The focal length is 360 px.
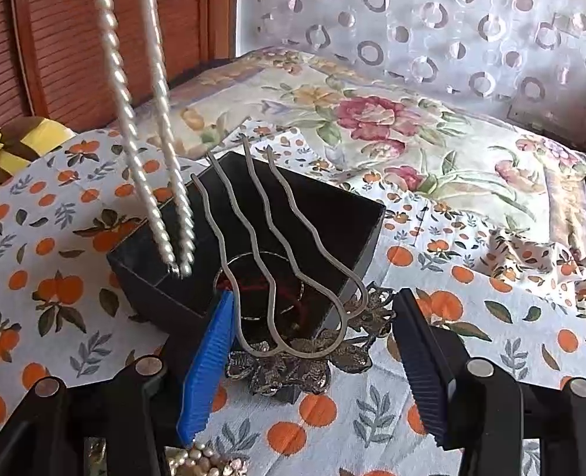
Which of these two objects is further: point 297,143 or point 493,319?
point 297,143

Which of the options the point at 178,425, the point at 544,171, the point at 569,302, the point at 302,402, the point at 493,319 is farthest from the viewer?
the point at 544,171

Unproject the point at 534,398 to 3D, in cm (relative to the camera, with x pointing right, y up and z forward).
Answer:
(5.7, -4.0, 6.6)

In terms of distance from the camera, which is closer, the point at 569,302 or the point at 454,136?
the point at 569,302

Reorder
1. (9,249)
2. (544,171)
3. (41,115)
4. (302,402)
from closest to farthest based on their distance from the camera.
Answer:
(302,402) → (9,249) → (41,115) → (544,171)

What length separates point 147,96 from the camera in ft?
3.369

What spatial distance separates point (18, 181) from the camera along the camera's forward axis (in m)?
0.327

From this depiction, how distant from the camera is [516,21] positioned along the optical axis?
1.325m

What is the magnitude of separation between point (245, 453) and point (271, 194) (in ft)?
0.586

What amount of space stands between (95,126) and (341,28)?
1515 millimetres

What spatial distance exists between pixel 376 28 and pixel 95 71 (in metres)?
1.528

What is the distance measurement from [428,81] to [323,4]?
29.69 inches

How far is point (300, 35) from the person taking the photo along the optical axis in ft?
6.378

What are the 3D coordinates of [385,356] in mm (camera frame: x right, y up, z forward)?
(58, -76, 216)

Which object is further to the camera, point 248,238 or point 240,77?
point 240,77

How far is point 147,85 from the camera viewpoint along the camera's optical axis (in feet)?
3.410

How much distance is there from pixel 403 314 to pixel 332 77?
1270mm

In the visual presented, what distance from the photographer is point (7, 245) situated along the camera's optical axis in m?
0.260

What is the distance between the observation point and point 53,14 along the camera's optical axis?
2.021ft

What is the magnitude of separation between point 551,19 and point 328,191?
1.906 meters

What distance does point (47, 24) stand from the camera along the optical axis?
614mm

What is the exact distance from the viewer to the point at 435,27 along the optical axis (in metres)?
1.564

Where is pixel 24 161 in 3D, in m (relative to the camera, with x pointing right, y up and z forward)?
(-0.459, 0.117, 0.477)
